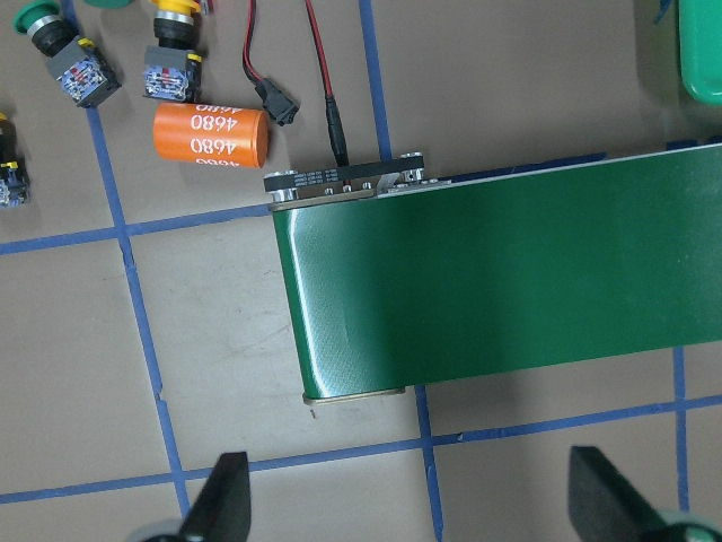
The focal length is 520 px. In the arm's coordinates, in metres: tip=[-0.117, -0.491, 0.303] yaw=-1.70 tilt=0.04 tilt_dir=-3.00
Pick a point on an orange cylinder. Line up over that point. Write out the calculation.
Orange cylinder: pixel (192, 132)
Spot straight below the gripper: (379, 302)
Error right in the picture ≈ -0.141 m
Error up in the picture ≈ 0.131 m
Picture right, in the arm's axes = (cos(yaw), sin(yaw)) = (cos(-1.70), sin(-1.70)) = (-0.129, -0.992)
Picture up, in the arm's axes = (-sin(yaw), cos(yaw)) = (0.992, -0.129)
Move = error right * picture right + error up * picture up = -0.141 * (-0.129, -0.992) + 0.131 * (0.992, -0.129) = (0.148, 0.123) m
New position = tip + move = (-0.117, -0.491) + (0.148, 0.123) = (0.031, -0.368) m
Length of the move = sqrt(0.148^2 + 0.123^2) = 0.192 m
Lined up before moving (within 0.02 m)? 0.192 >= 0.02, so no
